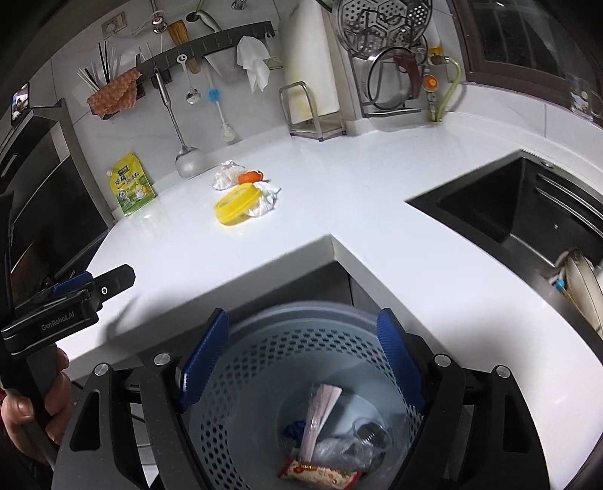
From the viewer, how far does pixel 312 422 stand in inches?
12.36

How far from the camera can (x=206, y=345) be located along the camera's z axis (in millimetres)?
86

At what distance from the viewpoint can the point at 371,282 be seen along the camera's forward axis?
184mm

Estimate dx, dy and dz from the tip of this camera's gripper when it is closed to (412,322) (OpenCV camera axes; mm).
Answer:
(74, 7, 12)

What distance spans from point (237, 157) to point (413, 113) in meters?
0.53

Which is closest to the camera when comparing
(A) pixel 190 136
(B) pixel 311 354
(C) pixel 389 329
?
(C) pixel 389 329

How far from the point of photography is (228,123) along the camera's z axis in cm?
60.3

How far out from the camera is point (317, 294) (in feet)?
0.92

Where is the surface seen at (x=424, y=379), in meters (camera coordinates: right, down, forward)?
(0.043, 0.043, 0.066)

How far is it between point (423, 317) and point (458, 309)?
27 millimetres

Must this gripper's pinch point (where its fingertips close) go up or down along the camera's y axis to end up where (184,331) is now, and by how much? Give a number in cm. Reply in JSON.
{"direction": "down", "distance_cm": 4.3}

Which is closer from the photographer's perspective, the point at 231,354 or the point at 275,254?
the point at 275,254

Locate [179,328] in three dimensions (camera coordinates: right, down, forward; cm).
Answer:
(-13.1, 7.5, 21.4)

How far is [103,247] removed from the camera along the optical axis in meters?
0.44

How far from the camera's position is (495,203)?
8.96 inches

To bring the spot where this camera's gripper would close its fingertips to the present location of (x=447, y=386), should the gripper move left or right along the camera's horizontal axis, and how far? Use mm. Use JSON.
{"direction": "right", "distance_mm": 47}

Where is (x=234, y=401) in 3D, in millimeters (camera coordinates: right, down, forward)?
(-92, 193, 260)

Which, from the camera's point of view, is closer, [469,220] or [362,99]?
[469,220]

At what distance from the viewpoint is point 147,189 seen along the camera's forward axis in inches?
22.86

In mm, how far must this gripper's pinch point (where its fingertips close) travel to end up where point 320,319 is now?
121

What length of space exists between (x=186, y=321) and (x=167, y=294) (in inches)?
1.43

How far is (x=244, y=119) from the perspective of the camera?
0.61 m

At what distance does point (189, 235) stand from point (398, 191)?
0.29 metres

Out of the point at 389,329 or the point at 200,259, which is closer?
the point at 389,329

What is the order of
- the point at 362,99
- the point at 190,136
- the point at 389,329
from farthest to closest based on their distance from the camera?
1. the point at 190,136
2. the point at 362,99
3. the point at 389,329

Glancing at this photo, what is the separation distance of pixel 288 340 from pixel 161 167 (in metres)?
0.65

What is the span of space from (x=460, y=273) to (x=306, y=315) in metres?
0.16
